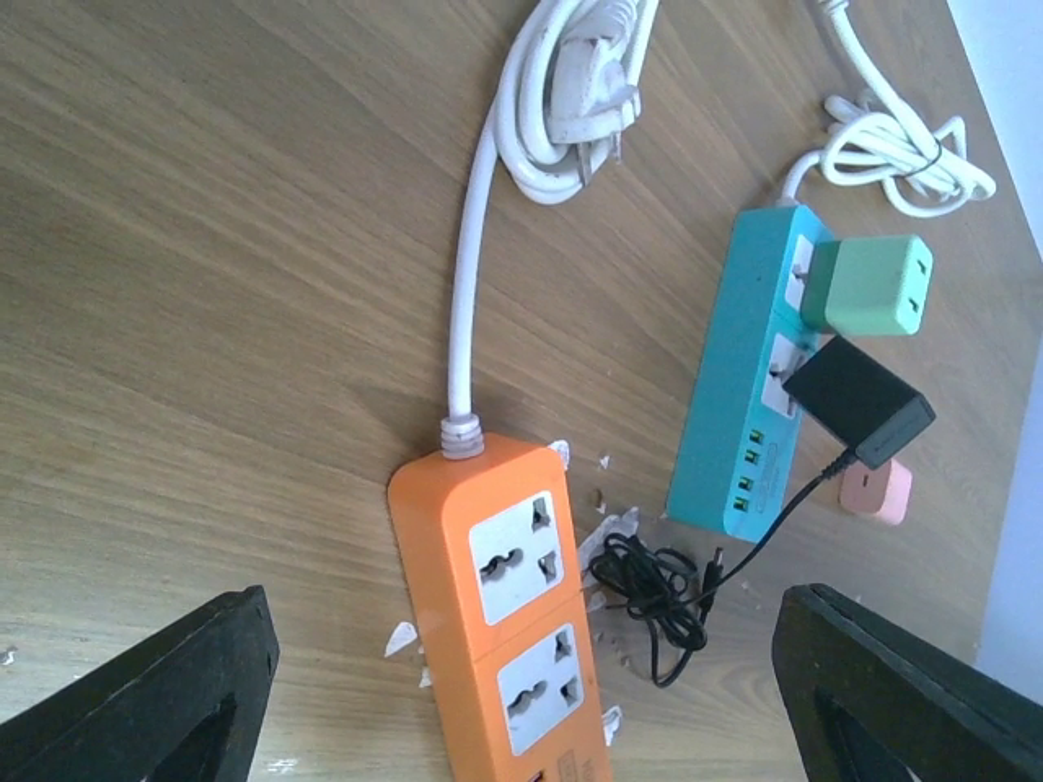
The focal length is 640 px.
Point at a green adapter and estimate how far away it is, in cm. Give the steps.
Pixel: (872, 285)
Endpoints: (865, 238), (868, 335)
Size in pixels = √((868 - 865)² + (335 - 238)²) = 97 px
Actual size ≈ 4.4 cm
Depth = focal length × actual size / size in pixels = 640 × 4.4 / 97 = 29.0 cm
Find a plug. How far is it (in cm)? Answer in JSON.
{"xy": [861, 399], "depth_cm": 26.7}
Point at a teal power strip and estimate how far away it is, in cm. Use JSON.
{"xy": [758, 391], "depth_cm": 28.5}
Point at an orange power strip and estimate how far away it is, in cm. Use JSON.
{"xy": [497, 603], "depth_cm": 19.6}
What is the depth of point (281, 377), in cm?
17.9
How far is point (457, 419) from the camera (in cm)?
20.2
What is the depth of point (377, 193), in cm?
19.3
